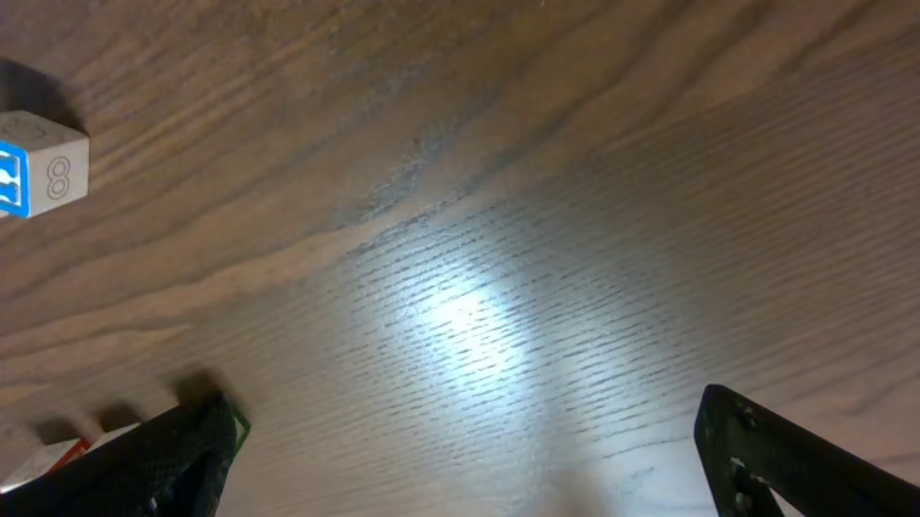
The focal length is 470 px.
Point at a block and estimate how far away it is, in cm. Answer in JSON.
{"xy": [43, 148], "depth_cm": 18.1}
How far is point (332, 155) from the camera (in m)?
0.196
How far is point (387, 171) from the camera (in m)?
0.197
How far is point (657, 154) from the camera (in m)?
0.186
